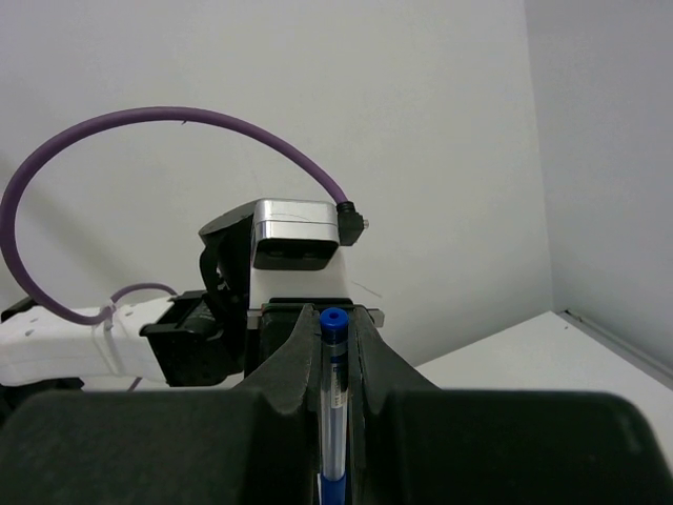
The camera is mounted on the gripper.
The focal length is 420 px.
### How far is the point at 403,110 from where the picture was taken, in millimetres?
771 mm

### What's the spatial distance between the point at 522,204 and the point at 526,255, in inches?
4.9 in

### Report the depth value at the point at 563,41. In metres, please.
0.705 m

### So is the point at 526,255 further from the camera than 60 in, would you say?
nope

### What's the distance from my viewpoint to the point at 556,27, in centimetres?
70.6 cm

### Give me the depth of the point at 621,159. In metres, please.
0.673 m

